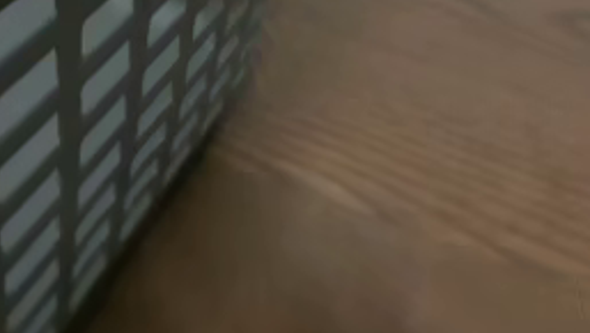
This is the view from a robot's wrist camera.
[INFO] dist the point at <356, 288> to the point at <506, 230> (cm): 9.6
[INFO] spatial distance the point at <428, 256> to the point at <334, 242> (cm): 4.9
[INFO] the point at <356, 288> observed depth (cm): 37.2
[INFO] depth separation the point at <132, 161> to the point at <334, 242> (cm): 11.5
